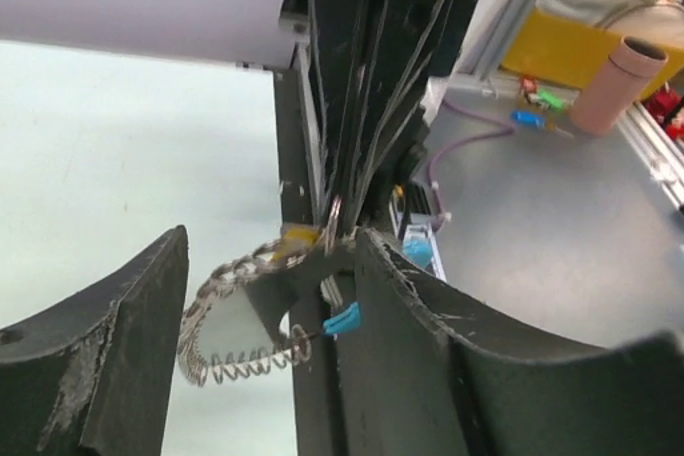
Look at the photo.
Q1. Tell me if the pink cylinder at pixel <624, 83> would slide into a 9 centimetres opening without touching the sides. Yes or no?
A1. yes

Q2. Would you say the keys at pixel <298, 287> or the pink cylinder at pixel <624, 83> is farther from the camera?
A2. the pink cylinder

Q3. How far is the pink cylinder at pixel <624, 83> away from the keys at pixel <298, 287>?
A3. 0.730 metres

